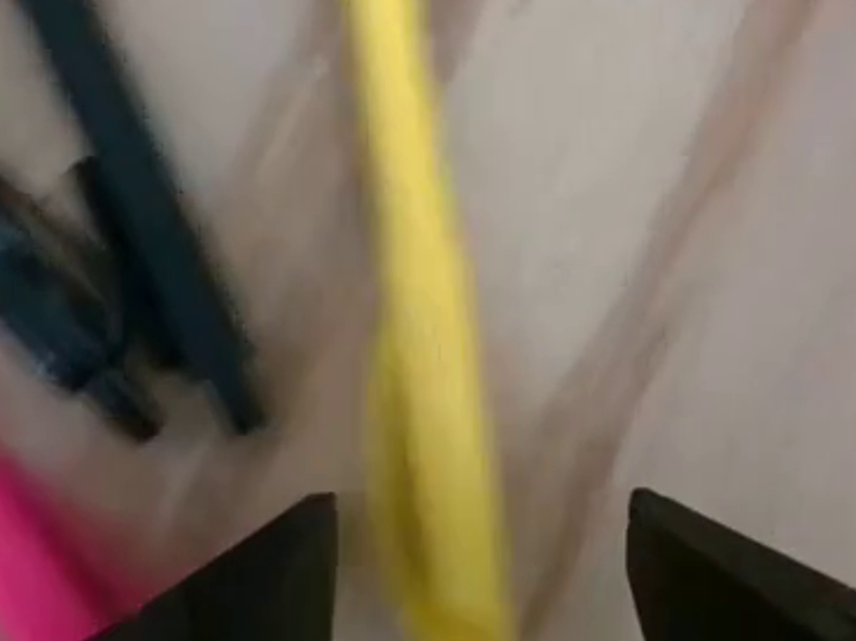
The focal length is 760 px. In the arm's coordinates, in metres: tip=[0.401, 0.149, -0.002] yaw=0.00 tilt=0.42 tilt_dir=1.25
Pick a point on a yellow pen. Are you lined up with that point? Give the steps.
Yellow pen: pixel (416, 341)
Going straight down, the gripper lands at: (479, 519)
Gap right in the picture ≈ -0.011 m
Gap up in the picture ≈ 0.025 m
Picture right, in the arm's axes = (cos(yaw), sin(yaw)) = (cos(0.00), sin(0.00)) = (1.000, 0.000)
Picture up, in the arm's axes = (-sin(yaw), cos(yaw)) = (0.000, 1.000)
Move = gap right * picture right + gap up * picture up = -0.011 * (1.000, 0.000) + 0.025 * (0.000, 1.000) = (-0.011, 0.025) m
Target = tip + move = (0.401, 0.149) + (-0.011, 0.025) = (0.390, 0.174) m
Distance to move = sqrt((-0.011)^2 + 0.025^2) = 0.027 m
Lined up (within 0.02 m)? 0.027 >= 0.02, so no
